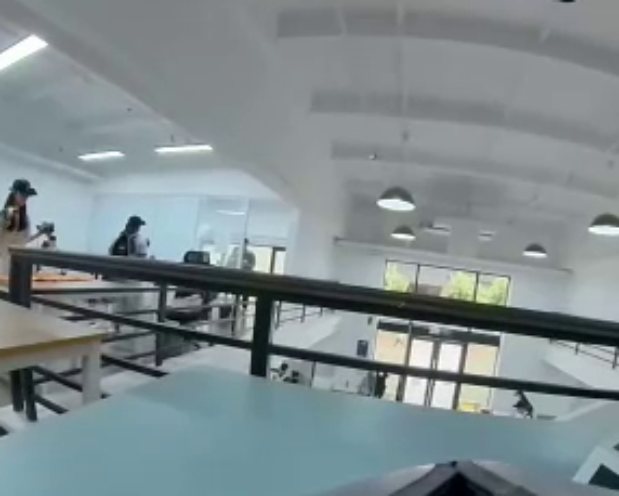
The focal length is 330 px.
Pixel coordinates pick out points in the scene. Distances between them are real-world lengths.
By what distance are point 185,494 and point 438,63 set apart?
428.6 cm

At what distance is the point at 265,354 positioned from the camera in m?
1.02

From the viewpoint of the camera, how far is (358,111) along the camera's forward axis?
4.60 meters

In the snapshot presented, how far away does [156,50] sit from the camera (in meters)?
2.24

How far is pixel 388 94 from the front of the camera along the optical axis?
4.30 meters

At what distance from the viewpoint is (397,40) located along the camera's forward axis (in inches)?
128.14

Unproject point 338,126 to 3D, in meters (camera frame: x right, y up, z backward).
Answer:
(0.424, 1.955, -5.185)

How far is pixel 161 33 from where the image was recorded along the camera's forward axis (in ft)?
7.31

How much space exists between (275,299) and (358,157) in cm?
507.8

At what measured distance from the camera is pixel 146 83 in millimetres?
2221

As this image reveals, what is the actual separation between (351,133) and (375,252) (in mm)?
2569

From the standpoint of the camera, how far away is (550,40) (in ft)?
8.25

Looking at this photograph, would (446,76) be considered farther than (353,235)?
No

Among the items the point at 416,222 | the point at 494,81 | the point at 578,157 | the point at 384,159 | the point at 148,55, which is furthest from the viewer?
the point at 416,222

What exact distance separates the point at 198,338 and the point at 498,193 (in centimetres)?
591.9

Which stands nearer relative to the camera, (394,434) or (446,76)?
(394,434)

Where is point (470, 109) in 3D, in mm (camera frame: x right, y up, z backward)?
(2116, 1990, -4031)

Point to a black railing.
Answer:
(343, 304)
